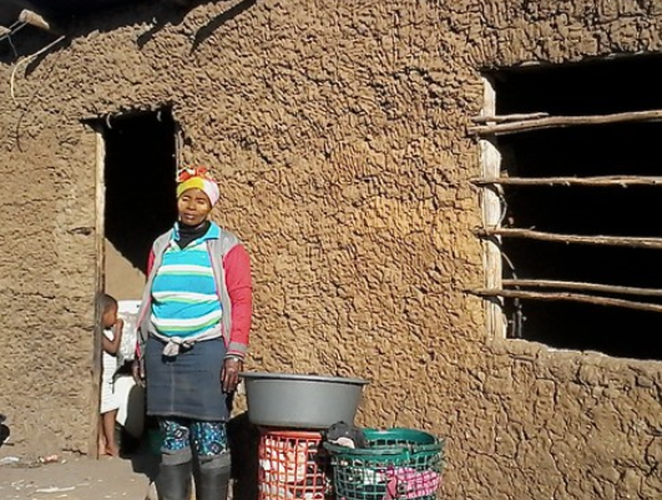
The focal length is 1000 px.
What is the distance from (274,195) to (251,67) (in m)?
0.72

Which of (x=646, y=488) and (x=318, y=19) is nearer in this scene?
(x=646, y=488)

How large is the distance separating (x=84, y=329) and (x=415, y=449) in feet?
10.6

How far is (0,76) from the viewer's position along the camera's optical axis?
7.20 metres

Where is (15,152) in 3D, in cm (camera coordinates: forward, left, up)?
(705, 219, 68)

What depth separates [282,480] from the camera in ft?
14.9

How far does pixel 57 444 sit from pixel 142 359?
1991 mm

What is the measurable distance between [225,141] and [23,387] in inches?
107

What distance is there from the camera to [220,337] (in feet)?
16.3

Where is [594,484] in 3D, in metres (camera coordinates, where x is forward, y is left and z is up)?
(3.98, -1.06, -0.95)

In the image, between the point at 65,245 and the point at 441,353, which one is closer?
the point at 441,353

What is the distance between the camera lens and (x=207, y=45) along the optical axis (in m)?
5.68

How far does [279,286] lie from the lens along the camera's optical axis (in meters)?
5.25

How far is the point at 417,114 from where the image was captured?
4613 millimetres

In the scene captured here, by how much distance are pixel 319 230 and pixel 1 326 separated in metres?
3.23

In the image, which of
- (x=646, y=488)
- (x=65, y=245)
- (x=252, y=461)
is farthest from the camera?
(x=65, y=245)

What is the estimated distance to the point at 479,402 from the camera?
438cm

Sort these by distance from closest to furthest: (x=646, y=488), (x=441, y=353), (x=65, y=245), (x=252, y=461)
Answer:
(x=646, y=488), (x=441, y=353), (x=252, y=461), (x=65, y=245)

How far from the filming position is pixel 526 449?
4200 millimetres

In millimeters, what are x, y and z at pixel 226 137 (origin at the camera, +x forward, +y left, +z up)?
(5549, 579, 622)

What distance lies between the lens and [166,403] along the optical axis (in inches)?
197

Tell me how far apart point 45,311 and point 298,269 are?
254 centimetres

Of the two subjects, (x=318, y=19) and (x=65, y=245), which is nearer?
(x=318, y=19)
